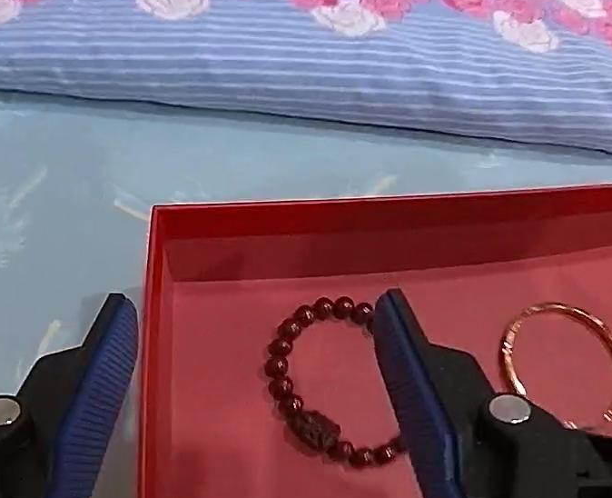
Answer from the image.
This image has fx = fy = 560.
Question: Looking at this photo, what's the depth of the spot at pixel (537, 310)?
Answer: 22.1 cm

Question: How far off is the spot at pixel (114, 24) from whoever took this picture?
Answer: 24.8 cm

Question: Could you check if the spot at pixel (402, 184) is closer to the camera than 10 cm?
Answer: no

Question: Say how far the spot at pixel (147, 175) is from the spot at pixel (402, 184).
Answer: 11.7 cm

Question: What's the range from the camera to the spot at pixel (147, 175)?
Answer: 24.6 cm

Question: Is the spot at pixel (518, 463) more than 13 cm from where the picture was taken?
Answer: no

